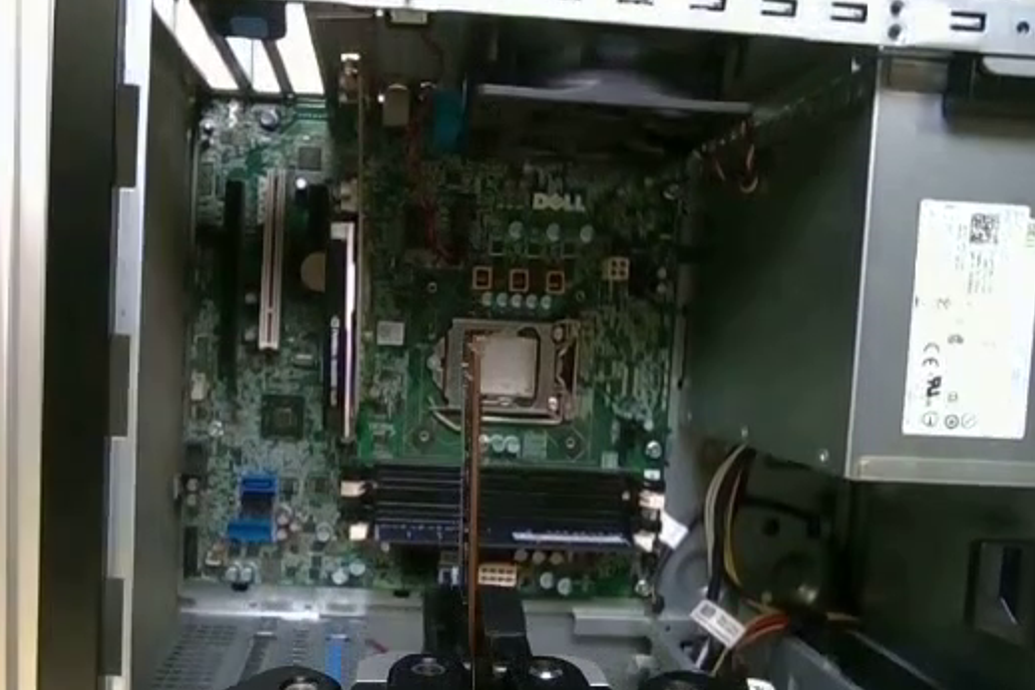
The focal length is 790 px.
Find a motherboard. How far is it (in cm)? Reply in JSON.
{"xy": [361, 248], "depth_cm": 32.7}
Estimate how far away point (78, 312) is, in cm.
23.9
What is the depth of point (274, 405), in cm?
39.6
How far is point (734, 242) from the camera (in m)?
0.36
